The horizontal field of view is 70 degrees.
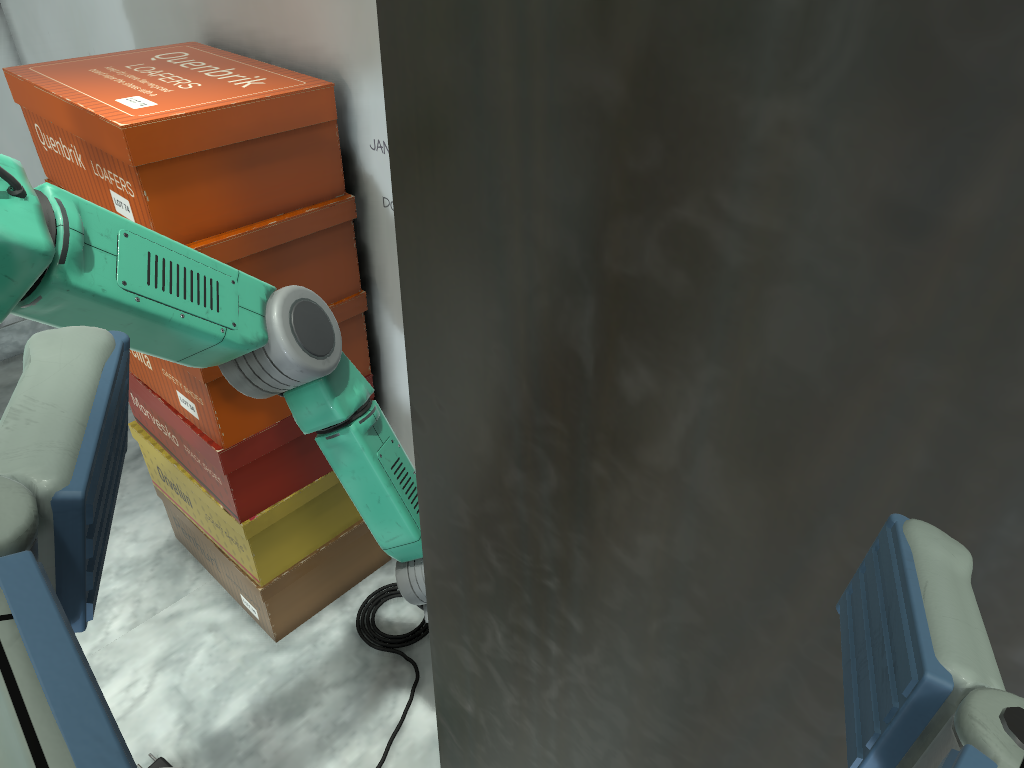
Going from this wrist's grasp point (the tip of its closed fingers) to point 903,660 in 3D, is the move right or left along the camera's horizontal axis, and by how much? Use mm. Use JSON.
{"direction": "right", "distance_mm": 52}

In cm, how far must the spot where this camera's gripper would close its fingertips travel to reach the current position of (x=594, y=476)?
22.3

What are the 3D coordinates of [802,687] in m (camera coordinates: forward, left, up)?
(0.309, -0.122, -0.128)

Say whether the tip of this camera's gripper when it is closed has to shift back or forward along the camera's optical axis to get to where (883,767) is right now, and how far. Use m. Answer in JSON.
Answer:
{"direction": "back", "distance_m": 0.028}

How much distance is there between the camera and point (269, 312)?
722 millimetres

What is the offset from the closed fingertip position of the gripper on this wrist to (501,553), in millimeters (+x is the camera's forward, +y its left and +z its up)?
(307, 6, -83)

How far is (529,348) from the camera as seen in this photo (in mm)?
337

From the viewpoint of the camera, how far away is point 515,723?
52.0cm

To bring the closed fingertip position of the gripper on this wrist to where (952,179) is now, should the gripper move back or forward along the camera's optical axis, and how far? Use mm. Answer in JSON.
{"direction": "forward", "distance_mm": 66}

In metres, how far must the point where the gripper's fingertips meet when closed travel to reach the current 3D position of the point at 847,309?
0.150

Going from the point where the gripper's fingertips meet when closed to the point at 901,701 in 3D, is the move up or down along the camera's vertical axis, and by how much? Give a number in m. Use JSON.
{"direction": "down", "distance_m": 0.024}

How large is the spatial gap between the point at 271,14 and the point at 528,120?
831 mm

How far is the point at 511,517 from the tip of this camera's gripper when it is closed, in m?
0.289

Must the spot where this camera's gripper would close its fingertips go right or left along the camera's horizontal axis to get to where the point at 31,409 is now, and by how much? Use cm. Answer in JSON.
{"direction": "left", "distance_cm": 6.1}

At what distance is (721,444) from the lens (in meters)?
0.283

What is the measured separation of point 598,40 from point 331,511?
3.435 feet

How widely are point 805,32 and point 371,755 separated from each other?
43.61 inches

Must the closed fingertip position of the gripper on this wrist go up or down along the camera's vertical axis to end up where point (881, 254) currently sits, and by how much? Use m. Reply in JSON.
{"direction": "up", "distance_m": 0.054}

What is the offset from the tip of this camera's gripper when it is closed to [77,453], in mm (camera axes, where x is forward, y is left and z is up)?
(-39, 52, 8)

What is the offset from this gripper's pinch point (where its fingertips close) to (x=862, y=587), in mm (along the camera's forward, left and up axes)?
(0, -60, -18)
